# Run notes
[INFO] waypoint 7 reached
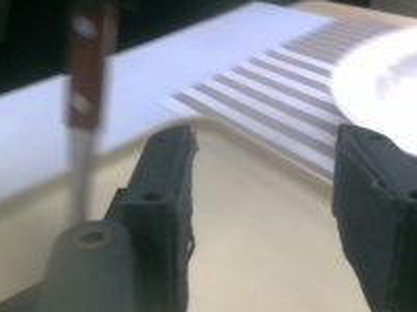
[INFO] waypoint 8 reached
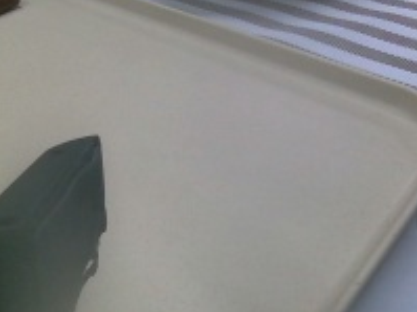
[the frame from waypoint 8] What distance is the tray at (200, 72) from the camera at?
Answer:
25.3 cm.
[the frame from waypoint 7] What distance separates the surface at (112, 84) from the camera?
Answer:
45.4 cm.
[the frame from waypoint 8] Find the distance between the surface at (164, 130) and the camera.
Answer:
21.9 cm.
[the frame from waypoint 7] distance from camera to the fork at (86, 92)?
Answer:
16.2 cm.
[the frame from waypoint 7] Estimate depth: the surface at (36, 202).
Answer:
30.1 cm.
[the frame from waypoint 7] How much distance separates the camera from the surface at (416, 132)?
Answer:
28.4 cm.
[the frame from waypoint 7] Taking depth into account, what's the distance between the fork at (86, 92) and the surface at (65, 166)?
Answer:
19.2 cm.
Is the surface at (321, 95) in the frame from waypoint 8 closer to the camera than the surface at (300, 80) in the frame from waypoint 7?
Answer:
Yep.
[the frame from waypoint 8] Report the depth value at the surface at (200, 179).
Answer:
19.3 cm.
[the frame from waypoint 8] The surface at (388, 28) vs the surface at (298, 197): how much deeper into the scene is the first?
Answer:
9.2 cm.
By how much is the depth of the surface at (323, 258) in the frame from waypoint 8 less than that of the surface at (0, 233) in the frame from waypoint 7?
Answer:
12.5 cm.
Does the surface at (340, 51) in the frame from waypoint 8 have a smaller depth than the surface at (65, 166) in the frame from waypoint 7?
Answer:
Yep.
